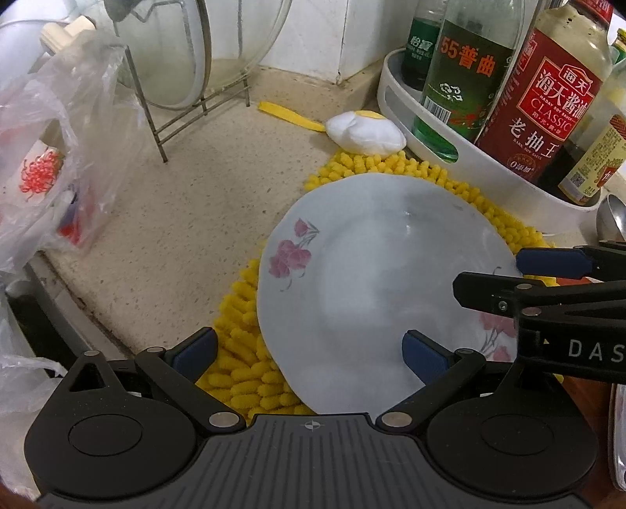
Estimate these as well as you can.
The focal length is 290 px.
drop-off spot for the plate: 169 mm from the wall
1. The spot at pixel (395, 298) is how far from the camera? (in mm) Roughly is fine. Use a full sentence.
In this image, the depth of the spot at pixel (395, 298) is roughly 169 millimeters.
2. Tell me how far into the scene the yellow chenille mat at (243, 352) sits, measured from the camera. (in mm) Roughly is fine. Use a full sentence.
Relative to the camera, the yellow chenille mat at (243, 352) sits at a depth of 149 millimeters.
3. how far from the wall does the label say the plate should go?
the label says 169 mm from the wall.
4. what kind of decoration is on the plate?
it has pink flowers printed near the rim.
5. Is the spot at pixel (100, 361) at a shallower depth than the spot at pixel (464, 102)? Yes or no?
yes
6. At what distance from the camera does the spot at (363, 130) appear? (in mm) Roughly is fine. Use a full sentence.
Measured from the camera, the spot at (363, 130) is 207 millimeters away.
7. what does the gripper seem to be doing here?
it looks like it's reaching in to handle the dish on the counter, maybe to pick it up or wipe it.
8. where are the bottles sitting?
in a white tray on the counter
